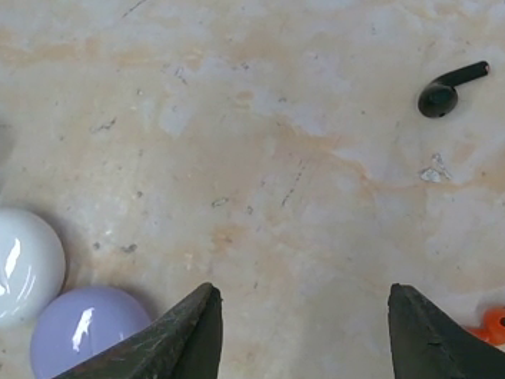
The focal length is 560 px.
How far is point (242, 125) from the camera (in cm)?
23.2
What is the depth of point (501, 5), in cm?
22.4
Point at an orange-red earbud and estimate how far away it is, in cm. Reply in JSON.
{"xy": [502, 328], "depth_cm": 20.0}
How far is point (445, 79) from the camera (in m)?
0.220
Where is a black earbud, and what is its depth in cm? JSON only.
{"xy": [439, 99], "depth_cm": 21.2}
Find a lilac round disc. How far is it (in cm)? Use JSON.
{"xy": [86, 321], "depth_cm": 21.2}
